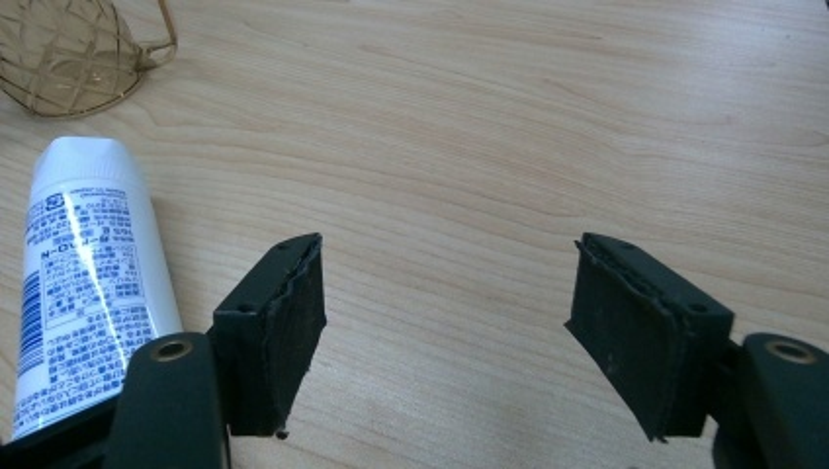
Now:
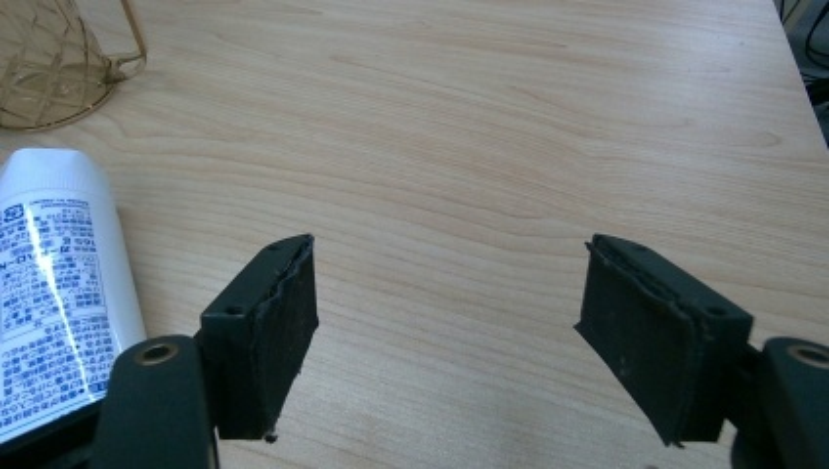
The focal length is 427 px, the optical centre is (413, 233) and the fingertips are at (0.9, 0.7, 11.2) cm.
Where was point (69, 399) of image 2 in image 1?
[111, 389]
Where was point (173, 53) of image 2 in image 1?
[202, 41]
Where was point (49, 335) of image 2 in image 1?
[92, 324]
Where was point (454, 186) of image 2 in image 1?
[487, 182]
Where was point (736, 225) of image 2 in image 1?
[782, 229]
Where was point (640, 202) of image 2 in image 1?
[679, 202]
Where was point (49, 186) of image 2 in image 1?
[88, 175]
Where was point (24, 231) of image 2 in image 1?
[65, 220]
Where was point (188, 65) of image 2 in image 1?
[217, 53]
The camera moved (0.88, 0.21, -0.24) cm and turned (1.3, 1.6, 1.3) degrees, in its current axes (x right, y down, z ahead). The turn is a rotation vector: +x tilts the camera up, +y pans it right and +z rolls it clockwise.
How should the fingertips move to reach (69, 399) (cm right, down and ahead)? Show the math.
In image 1: (111, 389)
Lens distortion: small
Corrected for the turn = (111, 389) rotated by (-1.3, -1.6, -1.3) degrees = (94, 411)
Shift in x = 94 - 69 = 25 px
Pixels from centre = 94 - 413 = -319 px
Depth = (focal length * move right - pixels from centre * move ahead) / shift = (427 * 0.88 - (-319) * (-0.24)) / 25 = (375.76 - 76.56) / 25 = 299.2 / 25 = 12.0 cm
Right of the camera = (x - centre x) * depth / focal length = (69 - 413) * 12.0 / 427 = -9.7 cm
Down from the camera = (y - centre y) * depth / focal length = (399 - 233) * 12.0 / 427 = 4.7 cm
From the fingertips = (right, down, depth) - fingertips = (-9.7, 4.7, 12.0) - (0.9, 0.7, 11.2) = (-10.6, 4.0, 0.8) cm
Would closing now pinch that exact spot? no
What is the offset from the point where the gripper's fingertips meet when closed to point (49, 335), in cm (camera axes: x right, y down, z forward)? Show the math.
In image 1: (92, 324)
Lens distortion: small
Corrected for the turn = (92, 324) rotated by (-1.3, -1.6, -1.3) degrees = (73, 344)
Shift in x = 73 - 49 = 24 px
Pixels from centre = 73 - 413 = -340 px
Depth = (focal length * move right - pixels from centre * move ahead) / shift = (427 * 0.88 - (-340) * (-0.24)) / 24 = (375.76 - 81.6) / 24 = 294.16 / 24 = 12.3 cm
Right of the camera = (x - centre x) * depth / focal length = (49 - 413) * 12.3 / 427 = -10.5 cm
Down from the camera = (y - centre y) * depth / focal length = (335 - 233) * 12.3 / 427 = 2.9 cm
From the fingertips = (right, down, depth) - fingertips = (-10.5, 2.9, 12.3) - (0.9, 0.7, 11.2) = (-11.4, 2.2, 1.1) cm
Would closing now pinch that exact spot? no
